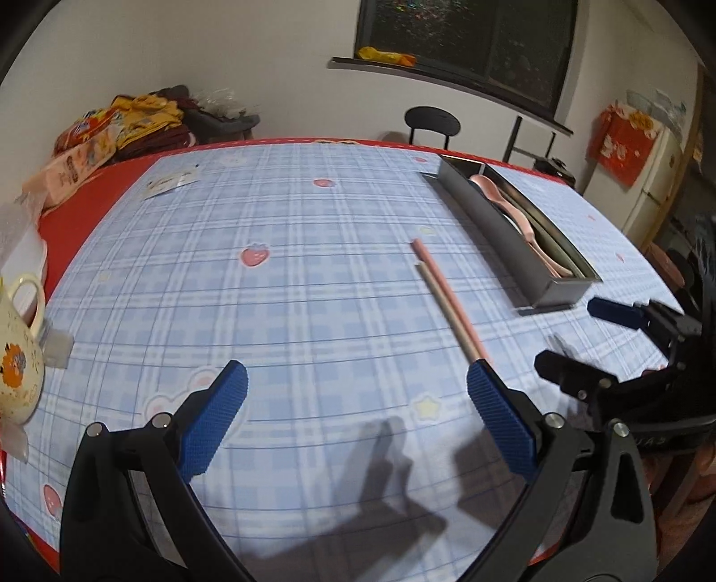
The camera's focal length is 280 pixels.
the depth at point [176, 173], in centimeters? 32.7
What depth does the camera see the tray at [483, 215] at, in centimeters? 28.6
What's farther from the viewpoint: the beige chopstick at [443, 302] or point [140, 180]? point [140, 180]
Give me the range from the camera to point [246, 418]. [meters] 0.128
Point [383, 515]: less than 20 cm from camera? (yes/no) Yes
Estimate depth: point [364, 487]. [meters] 0.111
